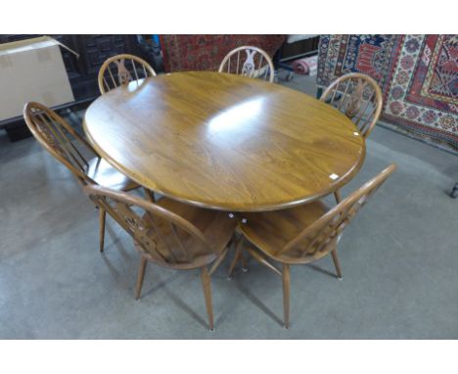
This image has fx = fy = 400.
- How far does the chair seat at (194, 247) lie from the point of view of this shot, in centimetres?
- The camera sees the chair seat at (194, 247) at a depth of 145.0 cm.
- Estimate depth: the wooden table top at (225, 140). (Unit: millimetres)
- Measured from the camera, the wooden table top at (225, 140) is 1537 mm away.
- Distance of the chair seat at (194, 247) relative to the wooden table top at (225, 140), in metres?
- Taking depth into account, the wooden table top at (225, 140) and the chair seat at (194, 247) are 0.420 m apart.
